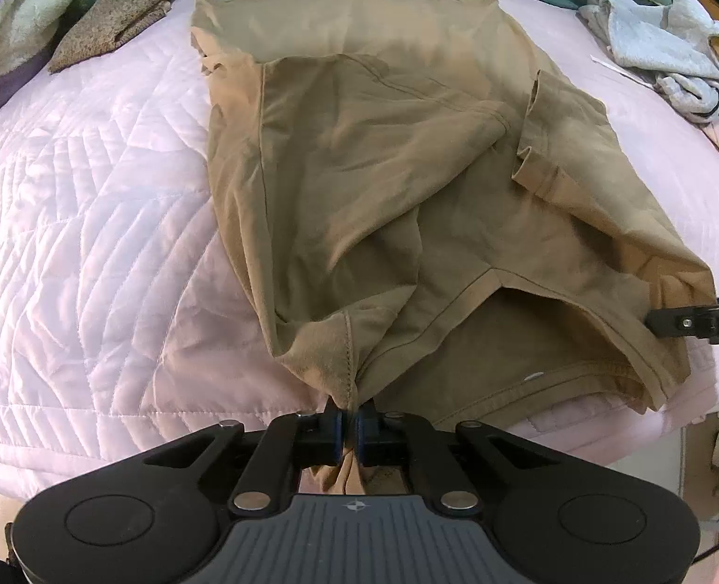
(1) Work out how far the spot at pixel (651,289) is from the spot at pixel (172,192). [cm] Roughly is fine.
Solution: 32
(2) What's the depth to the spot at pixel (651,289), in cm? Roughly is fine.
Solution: 18
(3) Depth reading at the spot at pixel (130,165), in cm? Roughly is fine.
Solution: 20
